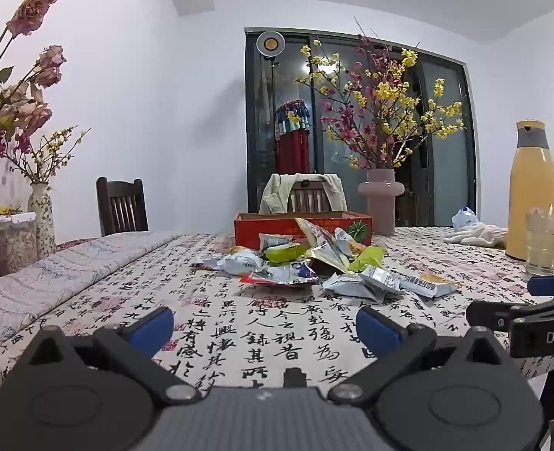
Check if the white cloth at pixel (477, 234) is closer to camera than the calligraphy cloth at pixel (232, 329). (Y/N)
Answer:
N
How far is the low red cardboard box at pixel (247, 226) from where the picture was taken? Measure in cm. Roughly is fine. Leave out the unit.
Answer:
64
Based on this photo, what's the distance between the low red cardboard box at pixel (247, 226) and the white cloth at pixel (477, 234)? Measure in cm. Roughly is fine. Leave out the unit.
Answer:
60
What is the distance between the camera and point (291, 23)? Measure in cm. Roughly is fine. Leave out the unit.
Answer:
215
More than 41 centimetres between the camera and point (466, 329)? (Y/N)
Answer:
N
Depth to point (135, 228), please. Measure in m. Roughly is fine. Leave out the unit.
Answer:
1.30
